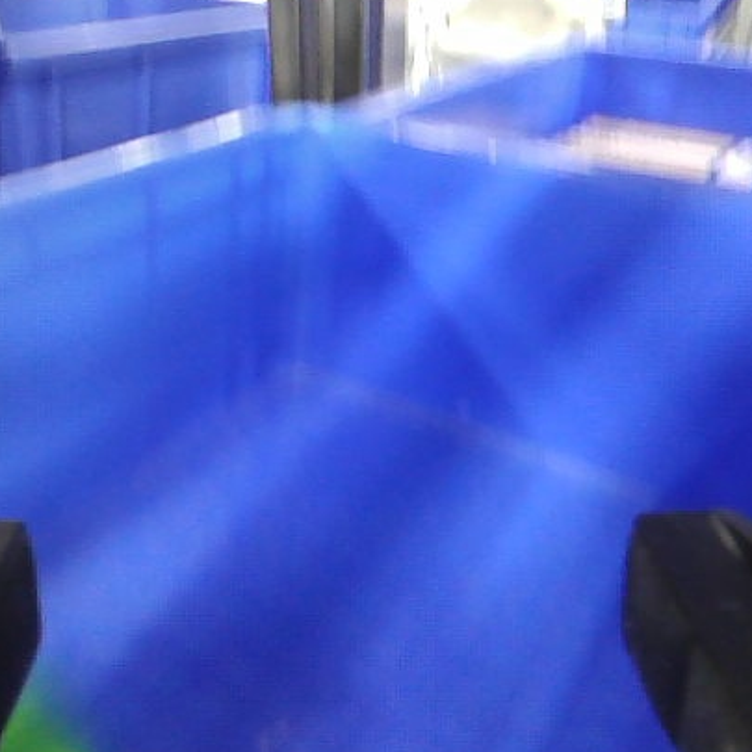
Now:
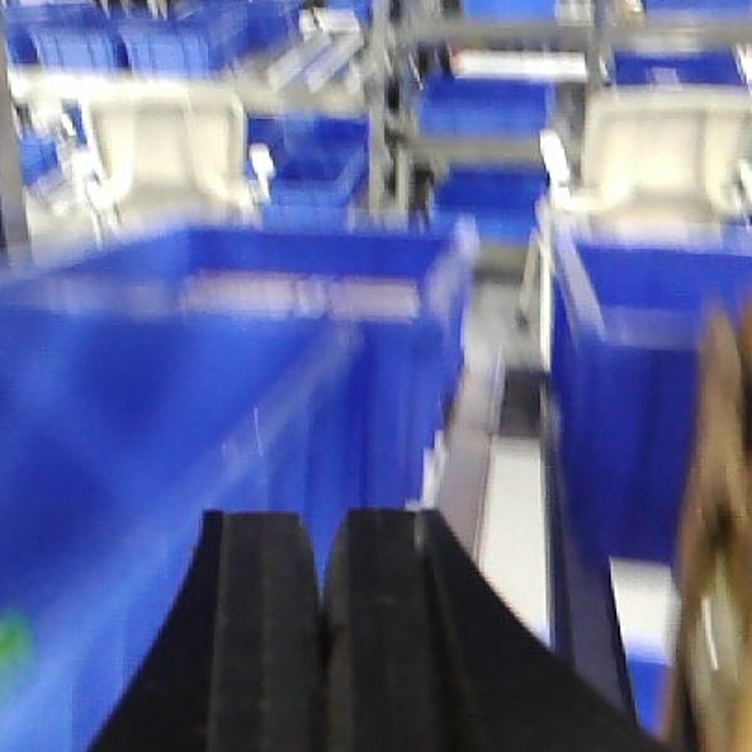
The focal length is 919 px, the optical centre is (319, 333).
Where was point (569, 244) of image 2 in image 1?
out of view
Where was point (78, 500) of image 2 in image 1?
[469, 399]
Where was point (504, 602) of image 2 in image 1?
on the gripper
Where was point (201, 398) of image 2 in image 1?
[666, 308]
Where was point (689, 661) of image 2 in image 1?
out of view
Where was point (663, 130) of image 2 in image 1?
out of view
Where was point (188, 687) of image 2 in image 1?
on the gripper
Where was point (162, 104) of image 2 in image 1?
out of view
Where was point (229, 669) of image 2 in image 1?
on the gripper
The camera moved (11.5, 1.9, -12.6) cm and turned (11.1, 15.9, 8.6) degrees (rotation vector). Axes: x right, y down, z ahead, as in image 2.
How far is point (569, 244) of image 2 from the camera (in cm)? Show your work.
Match in image 1: out of view, so can't triangulate
Estimated depth ≈ 84.5 cm
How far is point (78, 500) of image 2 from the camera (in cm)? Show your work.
Match in image 1: (469, 399)
Lens distortion: small
Corrected for the turn = (469, 399) rotated by (-11.1, -15.9, -8.6) degrees = (235, 577)
Disparity in x = 235 - 78 = 157 px
Pixels from centre = 235 - 319 = -84 px
Depth = (focal length * move right - pixels from centre * move ahead) / disparity = (919 * 11.5 - (-84) * (-12.6)) / 157 = (10568.5 - 1058.4) / 157 = 9510.1 / 157 = 60.6 cm
